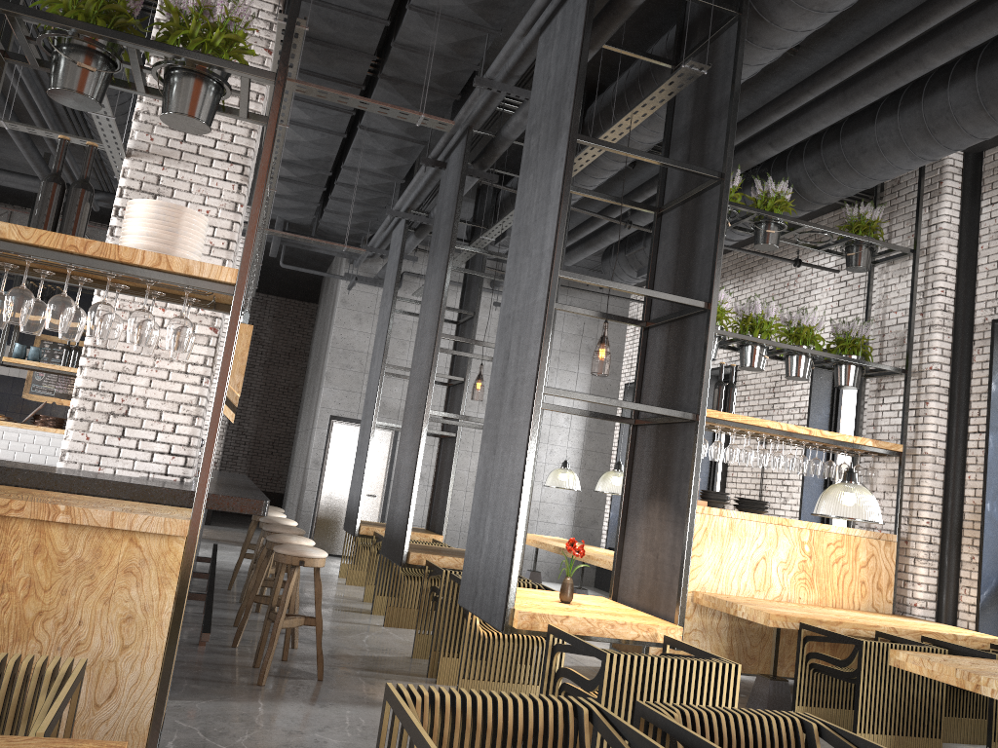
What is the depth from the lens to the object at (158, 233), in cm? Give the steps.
Opposite edges: (121, 233), (206, 233)
Actual size across the line of sight: about 36.2 cm
Size in pixels = 206 - 121 = 85 px
Focal length: about 860 px
Distance = focal length * actual size / size in pixels = 860 * 36.2 / 85 = 366.3 cm
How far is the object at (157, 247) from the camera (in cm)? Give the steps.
Opposite edges: (122, 236), (201, 252)
Actual size across the line of sight: about 34.4 cm
Size in pixels = sqrt((201 - 122)^2 + (252 - 236)^2) = 81 px
Distance = focal length * actual size / size in pixels = 860 * 34.4 / 81 = 365.2 cm
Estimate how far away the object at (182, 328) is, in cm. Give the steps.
Opposite edges: (185, 296), (182, 361)
Actual size across the line of sight: about 28.2 cm
Size in pixels = sqrt((185 - 182)^2 + (361 - 296)^2) = 65 px
Distance = focal length * actual size / size in pixels = 860 * 28.2 / 65 = 373.1 cm
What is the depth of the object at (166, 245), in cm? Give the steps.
Opposite edges: (120, 236), (202, 251)
Actual size across the line of sight: about 35.5 cm
Size in pixels = sqrt((202 - 120)^2 + (251 - 236)^2) = 83 px
Distance = focal length * actual size / size in pixels = 860 * 35.5 / 83 = 367.8 cm
